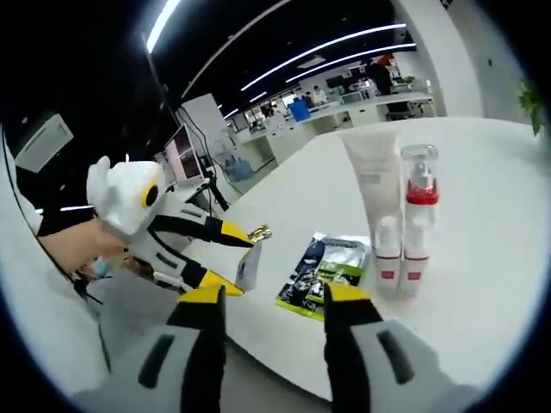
1. What is the depth value of the spot at x=340, y=243?
About 29.8 cm
2. Camera distance of the spot at x=292, y=351?
About 17.3 cm
3. How far away from the viewer does the spot at x=271, y=249 sit?
About 37.8 cm
4. Relative to the camera, is the spot at x=239, y=152 farther off than the spot at x=388, y=264? (Y/N)
Y
5. Determine whether the spot at x=219, y=149 is positioned farther from the camera than the spot at x=293, y=269. (Y/N)
Y
6. How far apart, point to point, are the spot at x=293, y=269 and the spot at x=388, y=264?
About 18.1 cm
